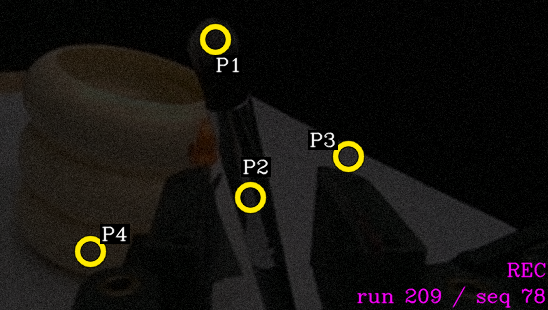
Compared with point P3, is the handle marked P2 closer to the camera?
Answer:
yes
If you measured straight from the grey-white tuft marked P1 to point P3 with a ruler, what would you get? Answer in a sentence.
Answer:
Going straight from the grey-white tuft marked P1 to point P3 covers 46.4 cm.
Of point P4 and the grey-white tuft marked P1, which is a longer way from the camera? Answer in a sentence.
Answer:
As for point P4 and the grey-white tuft marked P1, the farther away is point P4.
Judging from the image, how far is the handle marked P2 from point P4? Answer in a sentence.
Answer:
Point P4 lies at a distance from the handle marked P2 of about 16.6 cm.
